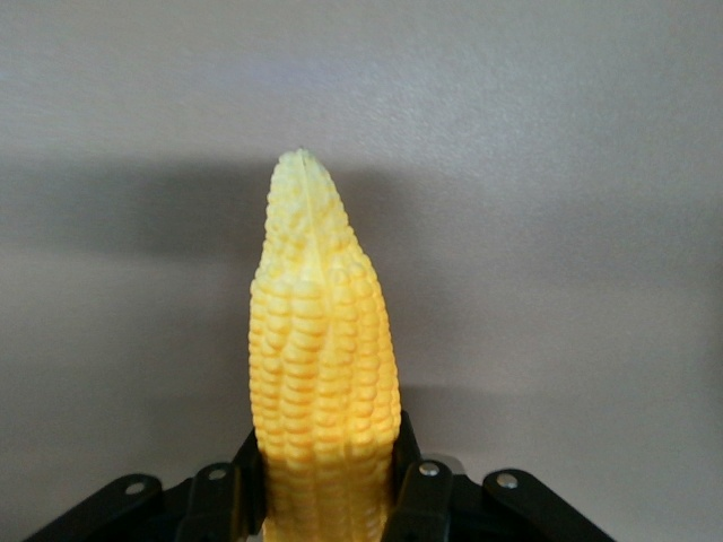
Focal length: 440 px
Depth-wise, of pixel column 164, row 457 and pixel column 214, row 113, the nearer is pixel column 214, row 113.
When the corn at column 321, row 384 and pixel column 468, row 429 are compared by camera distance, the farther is pixel column 468, row 429.
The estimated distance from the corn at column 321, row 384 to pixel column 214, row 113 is 3.5 inches.
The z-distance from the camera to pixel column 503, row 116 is 5.4 inches.
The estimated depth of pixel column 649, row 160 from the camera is 5.6 inches.
